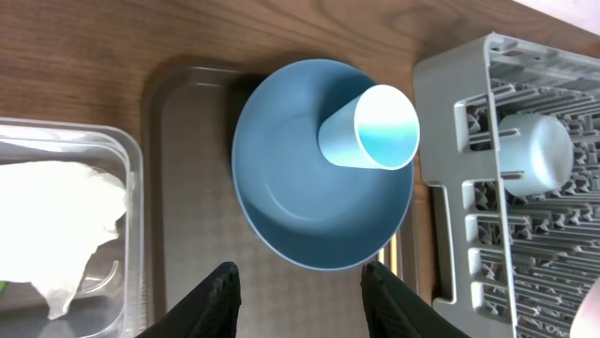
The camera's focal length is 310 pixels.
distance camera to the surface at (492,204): 34.4 centimetres
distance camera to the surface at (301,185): 32.7 centimetres
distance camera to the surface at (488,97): 33.1 centimetres
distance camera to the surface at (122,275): 24.6 centimetres
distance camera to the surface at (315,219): 33.0 centimetres
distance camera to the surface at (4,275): 19.9 centimetres
